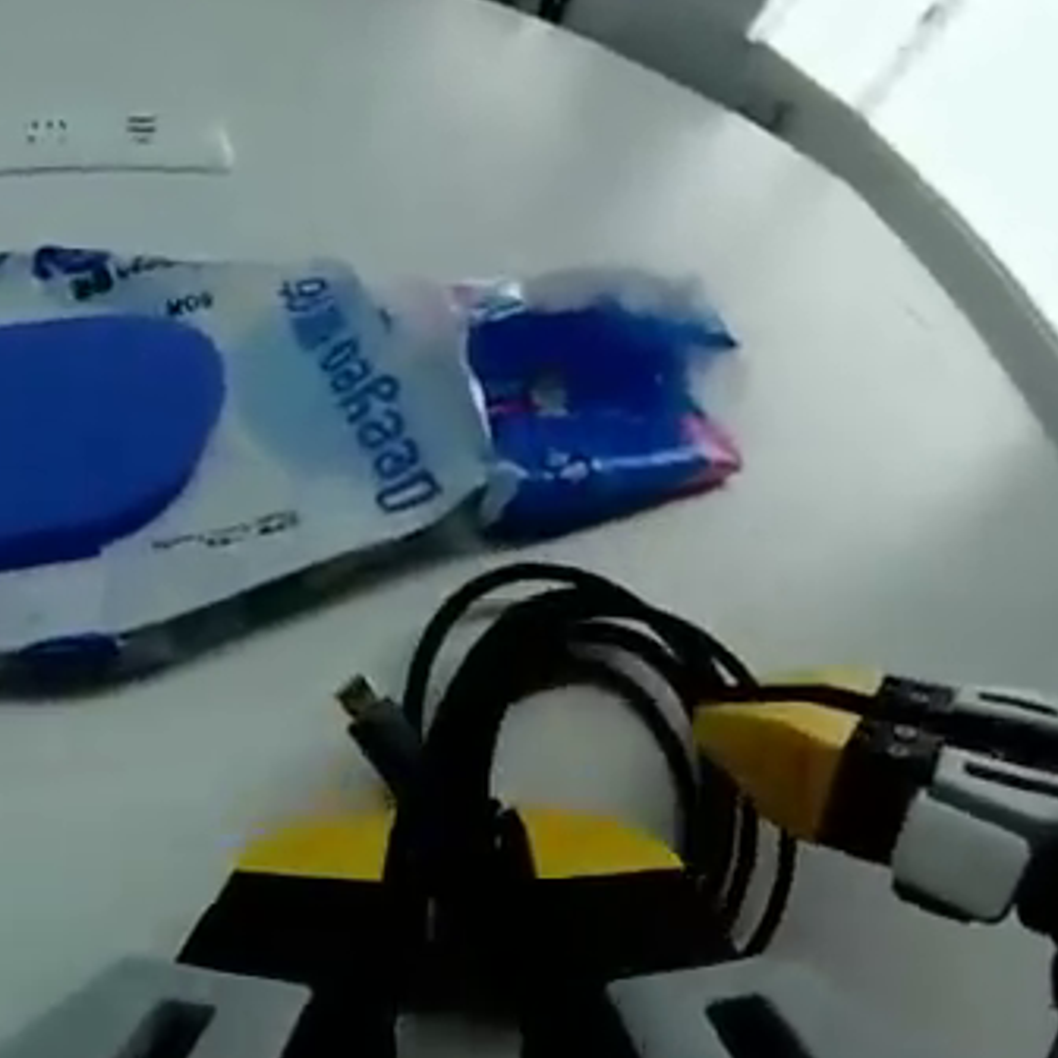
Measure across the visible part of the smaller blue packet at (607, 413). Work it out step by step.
Actual span ≈ 8.4 cm
Edge pixels: (594, 272), (617, 517)
Apparent span = √((617 - 594)² + (517 - 272)²) = 246 px
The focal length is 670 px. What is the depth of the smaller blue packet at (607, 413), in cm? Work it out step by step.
Distance = focal length · actual span / apparent span = 670 · 8.4 / 246 = 22.9 cm
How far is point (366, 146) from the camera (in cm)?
29.4
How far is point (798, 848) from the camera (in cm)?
17.3
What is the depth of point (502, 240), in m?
0.288
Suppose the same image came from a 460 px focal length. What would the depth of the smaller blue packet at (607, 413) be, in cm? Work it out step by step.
Distance = focal length · actual span / apparent span = 460 · 8.4 / 246 = 15.7 cm
